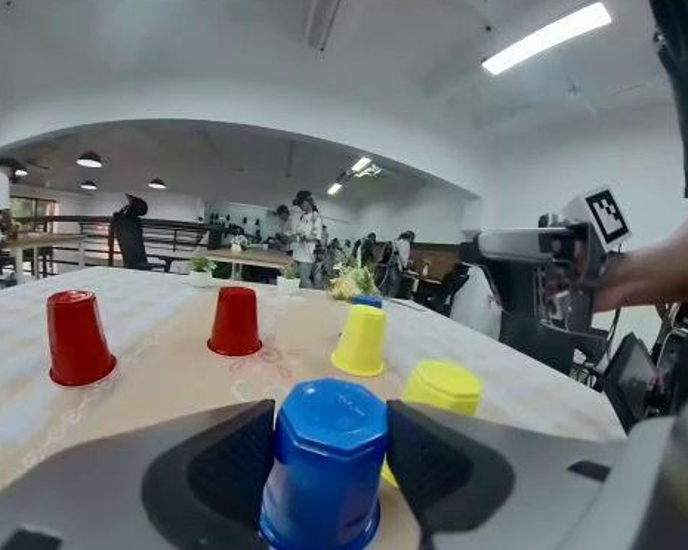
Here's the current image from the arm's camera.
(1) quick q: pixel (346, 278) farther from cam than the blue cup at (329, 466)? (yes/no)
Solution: yes
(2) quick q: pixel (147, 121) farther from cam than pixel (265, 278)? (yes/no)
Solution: no
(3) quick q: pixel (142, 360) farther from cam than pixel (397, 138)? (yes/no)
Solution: no
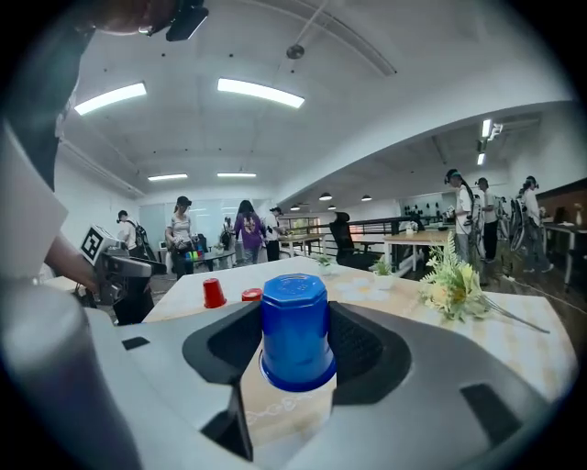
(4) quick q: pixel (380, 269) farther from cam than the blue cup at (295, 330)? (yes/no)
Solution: yes
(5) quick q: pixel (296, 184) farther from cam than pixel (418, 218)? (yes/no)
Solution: yes
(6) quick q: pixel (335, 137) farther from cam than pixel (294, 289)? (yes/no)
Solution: yes
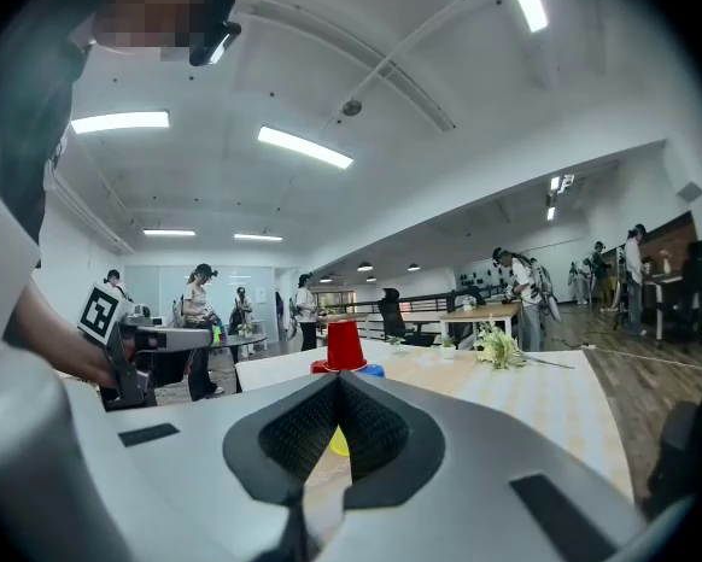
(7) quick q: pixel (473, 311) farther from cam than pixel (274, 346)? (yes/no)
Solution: no
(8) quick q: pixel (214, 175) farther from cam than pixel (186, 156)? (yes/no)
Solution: yes
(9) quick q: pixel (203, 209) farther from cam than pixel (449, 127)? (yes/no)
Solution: yes
